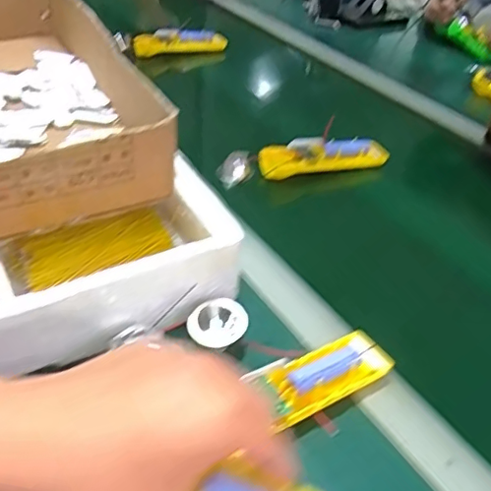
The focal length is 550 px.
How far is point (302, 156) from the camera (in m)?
0.68
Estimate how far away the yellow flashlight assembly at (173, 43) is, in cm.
100.5
